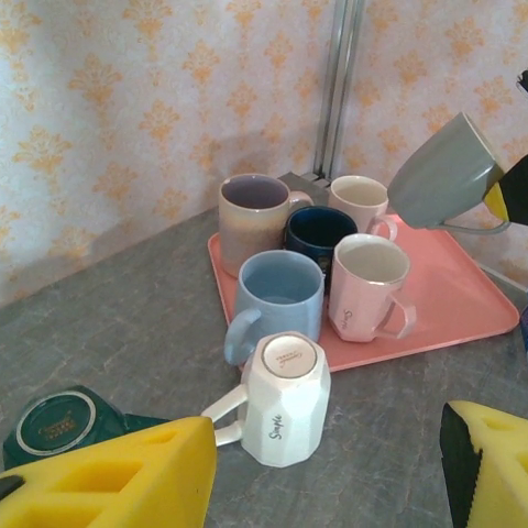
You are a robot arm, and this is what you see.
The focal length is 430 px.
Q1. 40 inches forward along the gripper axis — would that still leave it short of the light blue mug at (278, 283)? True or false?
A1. False.

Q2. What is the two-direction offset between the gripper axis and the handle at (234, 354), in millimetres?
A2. Left 92 millimetres, down 196 millimetres.

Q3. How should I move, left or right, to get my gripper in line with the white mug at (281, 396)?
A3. Left.

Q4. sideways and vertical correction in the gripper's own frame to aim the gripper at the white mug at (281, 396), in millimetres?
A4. Left 36 millimetres, down 168 millimetres.

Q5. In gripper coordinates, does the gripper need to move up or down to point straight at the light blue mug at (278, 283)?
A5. Down.

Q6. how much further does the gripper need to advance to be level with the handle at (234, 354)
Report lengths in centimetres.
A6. Approximately 27.8 centimetres.

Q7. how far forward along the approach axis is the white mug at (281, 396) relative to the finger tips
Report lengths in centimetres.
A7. Approximately 19.0 centimetres.

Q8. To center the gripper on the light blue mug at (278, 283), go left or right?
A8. Left.

